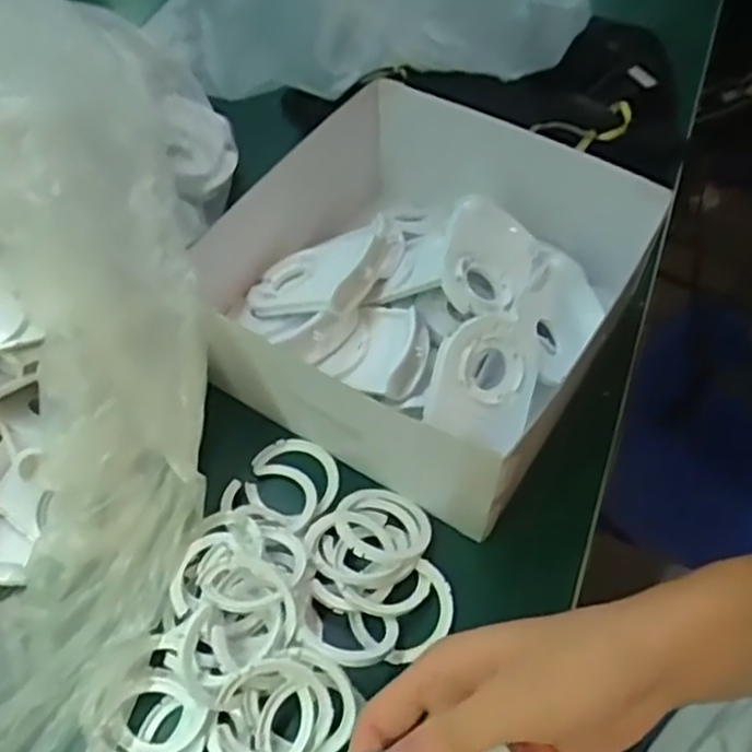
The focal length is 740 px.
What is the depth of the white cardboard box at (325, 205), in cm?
43.5
